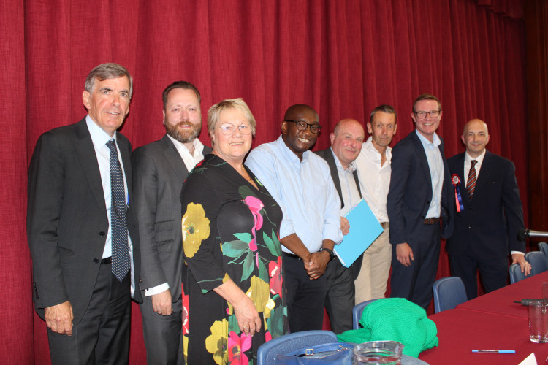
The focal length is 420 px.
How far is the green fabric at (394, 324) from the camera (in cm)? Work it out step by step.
Endpoints: (347, 330), (432, 348)
True size ≈ 30.5 cm
Size in the image = sqrt((432 - 347)^2 + (348 - 330)^2) = 87 px
Distance from the camera = focal length * true size / size in the image = 420 * 30.5 / 87 = 147.2 cm
